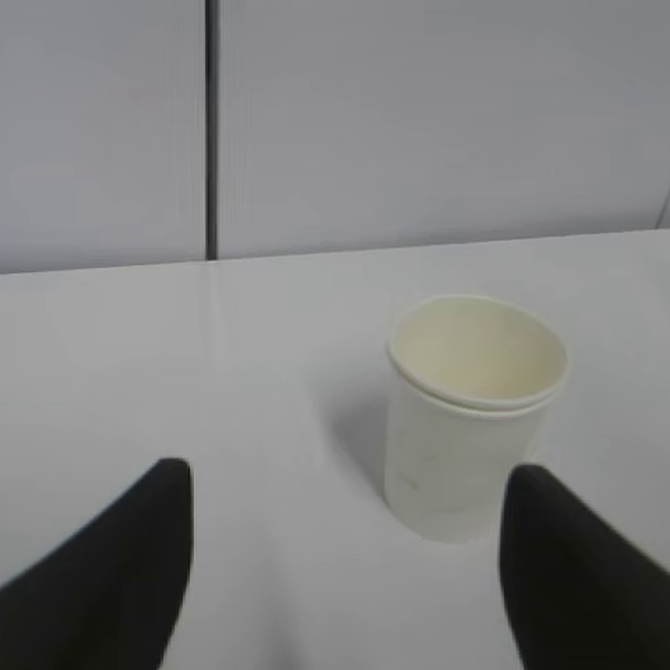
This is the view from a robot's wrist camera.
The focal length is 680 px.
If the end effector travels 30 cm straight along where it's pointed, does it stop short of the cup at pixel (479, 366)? No
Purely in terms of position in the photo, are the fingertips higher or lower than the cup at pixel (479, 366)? Lower
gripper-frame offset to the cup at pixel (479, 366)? Right by 0.057 m, down by 0.057 m, forward by 0.171 m
